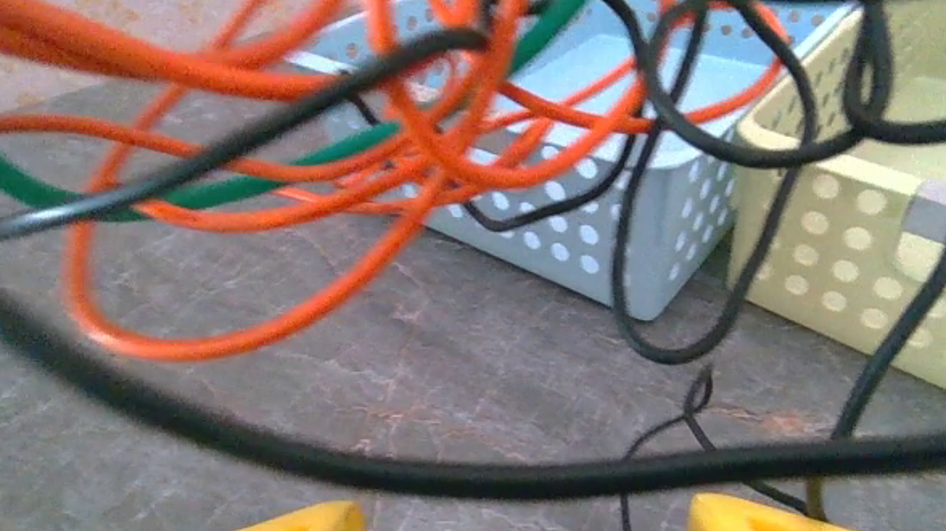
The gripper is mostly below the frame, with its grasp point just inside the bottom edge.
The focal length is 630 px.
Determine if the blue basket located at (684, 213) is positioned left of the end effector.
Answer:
no
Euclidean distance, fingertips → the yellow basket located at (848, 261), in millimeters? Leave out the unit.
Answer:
179
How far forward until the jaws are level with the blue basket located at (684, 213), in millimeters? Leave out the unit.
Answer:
147
